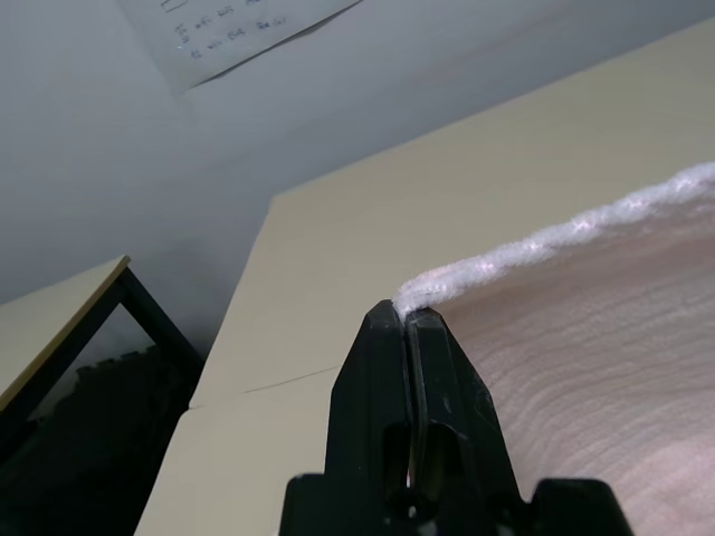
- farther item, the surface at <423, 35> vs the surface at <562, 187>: The surface at <423, 35>.
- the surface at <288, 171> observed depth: 140.3 cm.
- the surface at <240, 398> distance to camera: 45.4 cm.
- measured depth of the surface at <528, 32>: 115.5 cm.
